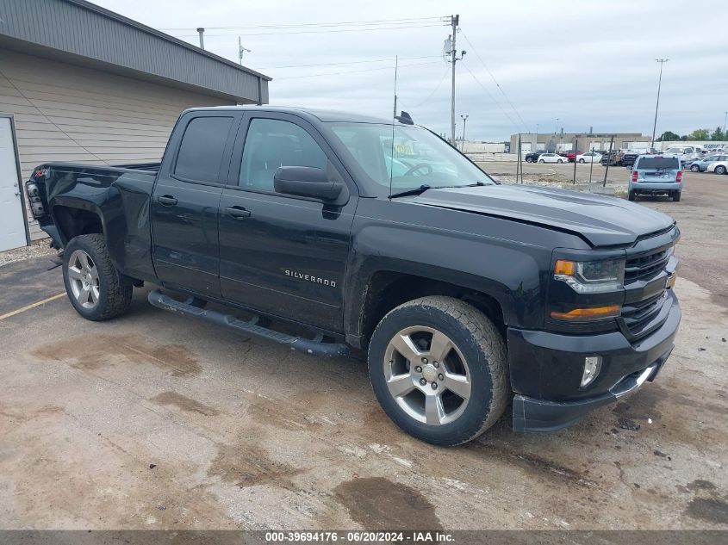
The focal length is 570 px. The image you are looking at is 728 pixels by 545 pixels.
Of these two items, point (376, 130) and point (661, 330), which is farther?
point (376, 130)

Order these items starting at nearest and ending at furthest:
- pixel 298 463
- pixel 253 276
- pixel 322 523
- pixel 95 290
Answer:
pixel 322 523, pixel 298 463, pixel 253 276, pixel 95 290

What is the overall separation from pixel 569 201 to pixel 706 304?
3948mm

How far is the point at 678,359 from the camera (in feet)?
15.9

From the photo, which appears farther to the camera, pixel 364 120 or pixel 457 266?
pixel 364 120

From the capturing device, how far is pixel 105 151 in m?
12.1

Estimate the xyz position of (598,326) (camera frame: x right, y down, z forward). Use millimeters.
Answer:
(1224, 283, 2979)

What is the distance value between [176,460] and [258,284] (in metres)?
1.35

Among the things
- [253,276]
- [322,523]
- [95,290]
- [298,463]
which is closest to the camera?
[322,523]

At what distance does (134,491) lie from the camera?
298 cm

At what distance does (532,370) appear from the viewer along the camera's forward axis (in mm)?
3000

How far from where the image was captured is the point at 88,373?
14.6 feet

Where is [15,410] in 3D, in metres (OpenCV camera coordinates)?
(-2.36, 0.93, 3.86)

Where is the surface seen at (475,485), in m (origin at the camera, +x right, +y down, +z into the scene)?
(0.60, 1.15, 3.08)

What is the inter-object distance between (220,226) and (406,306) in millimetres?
1675

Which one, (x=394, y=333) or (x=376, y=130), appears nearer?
(x=394, y=333)

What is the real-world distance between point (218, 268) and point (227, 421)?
1204 millimetres

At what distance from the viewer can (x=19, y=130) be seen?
977cm

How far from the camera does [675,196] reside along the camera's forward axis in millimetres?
19734

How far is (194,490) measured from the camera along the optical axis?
300cm

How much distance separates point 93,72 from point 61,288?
20.6 ft

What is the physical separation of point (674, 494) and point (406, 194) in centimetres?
229

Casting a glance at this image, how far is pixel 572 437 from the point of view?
11.8 feet
